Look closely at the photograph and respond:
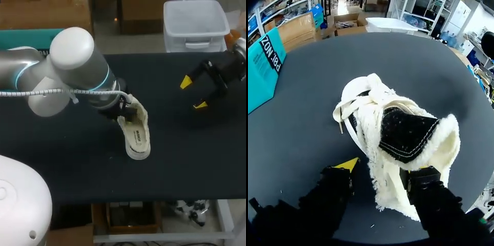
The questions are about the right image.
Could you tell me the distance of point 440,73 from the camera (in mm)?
266

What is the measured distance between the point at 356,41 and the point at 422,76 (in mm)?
247

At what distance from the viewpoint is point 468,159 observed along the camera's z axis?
172 millimetres

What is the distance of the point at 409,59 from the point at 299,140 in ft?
1.146

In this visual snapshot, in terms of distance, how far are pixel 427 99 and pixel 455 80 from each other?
0.618ft

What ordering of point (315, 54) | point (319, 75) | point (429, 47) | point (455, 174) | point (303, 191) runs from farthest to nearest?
point (429, 47) → point (315, 54) → point (319, 75) → point (455, 174) → point (303, 191)

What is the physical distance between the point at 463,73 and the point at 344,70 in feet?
1.572

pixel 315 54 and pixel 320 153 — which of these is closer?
pixel 320 153

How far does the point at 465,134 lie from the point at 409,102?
0.219 meters

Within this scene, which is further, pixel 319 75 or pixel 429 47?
pixel 429 47

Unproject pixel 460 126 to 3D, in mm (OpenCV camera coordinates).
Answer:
(224, 11, 203)

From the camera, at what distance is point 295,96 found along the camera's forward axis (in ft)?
0.649

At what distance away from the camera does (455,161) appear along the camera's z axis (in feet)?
0.561

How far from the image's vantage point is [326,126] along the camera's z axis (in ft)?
0.593

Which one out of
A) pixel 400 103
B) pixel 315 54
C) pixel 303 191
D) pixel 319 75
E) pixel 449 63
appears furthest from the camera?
pixel 449 63

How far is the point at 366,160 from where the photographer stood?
0.543ft

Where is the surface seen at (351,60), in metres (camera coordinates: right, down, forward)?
(-0.055, -0.162, 0.248)

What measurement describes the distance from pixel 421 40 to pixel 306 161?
607 mm

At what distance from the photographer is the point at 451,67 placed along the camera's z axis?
0.300m

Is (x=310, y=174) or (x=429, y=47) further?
(x=429, y=47)

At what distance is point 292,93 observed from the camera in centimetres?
20.1

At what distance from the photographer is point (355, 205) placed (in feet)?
0.446

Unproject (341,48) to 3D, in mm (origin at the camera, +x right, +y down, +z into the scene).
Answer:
(-98, -230, 271)
